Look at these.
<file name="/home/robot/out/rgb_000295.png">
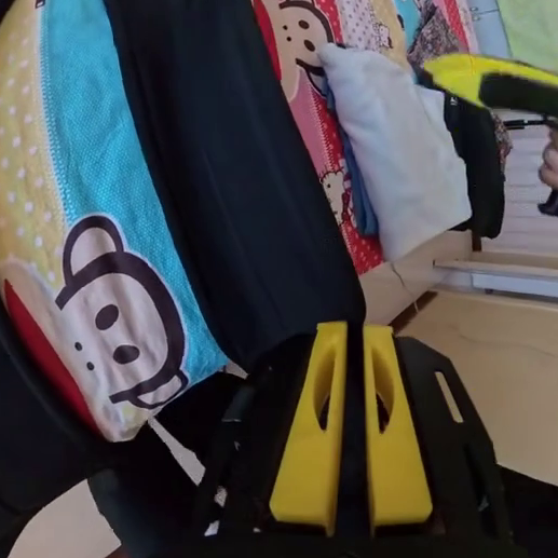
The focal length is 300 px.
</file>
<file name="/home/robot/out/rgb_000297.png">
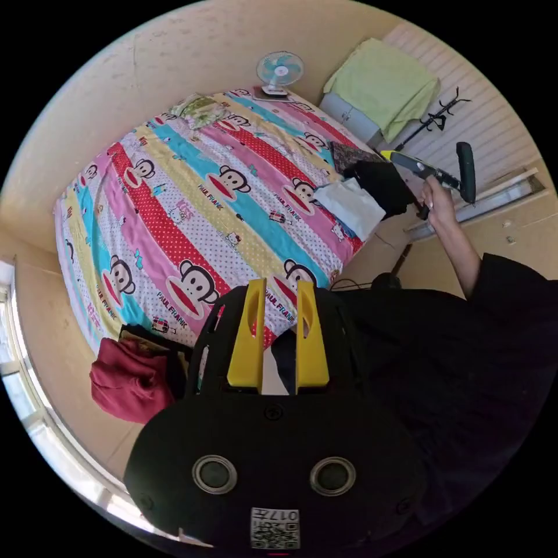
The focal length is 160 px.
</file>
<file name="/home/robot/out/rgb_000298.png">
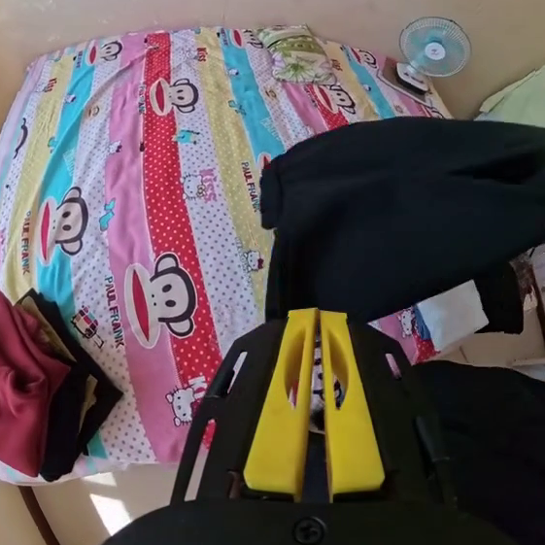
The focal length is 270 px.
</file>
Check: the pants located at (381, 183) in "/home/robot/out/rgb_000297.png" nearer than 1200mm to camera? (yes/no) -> Yes
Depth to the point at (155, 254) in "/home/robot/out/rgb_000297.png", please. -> About 501mm
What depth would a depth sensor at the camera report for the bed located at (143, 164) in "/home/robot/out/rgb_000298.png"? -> About 690mm
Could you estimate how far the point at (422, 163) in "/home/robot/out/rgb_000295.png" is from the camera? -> About 397mm
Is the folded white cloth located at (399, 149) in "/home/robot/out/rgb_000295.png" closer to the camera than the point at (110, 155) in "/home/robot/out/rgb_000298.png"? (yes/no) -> Yes
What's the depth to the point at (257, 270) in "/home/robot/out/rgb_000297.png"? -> About 589mm
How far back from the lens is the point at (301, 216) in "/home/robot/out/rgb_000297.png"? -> About 666mm
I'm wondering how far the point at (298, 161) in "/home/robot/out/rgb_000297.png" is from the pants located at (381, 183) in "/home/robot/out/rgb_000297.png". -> About 458mm
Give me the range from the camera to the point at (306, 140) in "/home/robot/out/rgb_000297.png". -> About 734mm
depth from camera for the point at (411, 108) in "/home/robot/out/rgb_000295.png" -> About 385mm
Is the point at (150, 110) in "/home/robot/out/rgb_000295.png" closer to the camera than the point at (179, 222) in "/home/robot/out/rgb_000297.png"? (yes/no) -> Yes
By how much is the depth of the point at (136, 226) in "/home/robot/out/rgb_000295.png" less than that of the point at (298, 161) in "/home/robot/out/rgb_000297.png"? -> 434mm
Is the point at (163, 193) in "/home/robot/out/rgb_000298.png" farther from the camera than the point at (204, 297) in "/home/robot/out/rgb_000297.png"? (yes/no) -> Yes
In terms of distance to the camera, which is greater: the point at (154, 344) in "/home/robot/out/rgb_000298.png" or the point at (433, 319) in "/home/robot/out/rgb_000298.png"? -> The point at (433, 319) in "/home/robot/out/rgb_000298.png"
